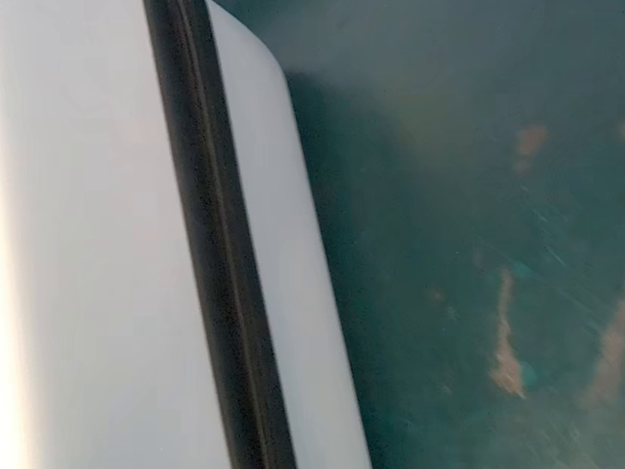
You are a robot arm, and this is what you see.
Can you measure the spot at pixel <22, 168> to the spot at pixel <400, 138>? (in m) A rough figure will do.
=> around 0.19 metres
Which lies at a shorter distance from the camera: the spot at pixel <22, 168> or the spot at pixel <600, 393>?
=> the spot at pixel <22, 168>
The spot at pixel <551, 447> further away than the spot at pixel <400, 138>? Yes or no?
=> no
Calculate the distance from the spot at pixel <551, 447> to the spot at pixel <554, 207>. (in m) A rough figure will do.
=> around 0.10 metres
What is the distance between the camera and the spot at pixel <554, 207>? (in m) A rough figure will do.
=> around 0.24 metres
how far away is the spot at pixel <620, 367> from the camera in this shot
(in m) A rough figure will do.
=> around 0.21 metres
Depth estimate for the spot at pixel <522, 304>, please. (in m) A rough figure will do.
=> around 0.24 metres
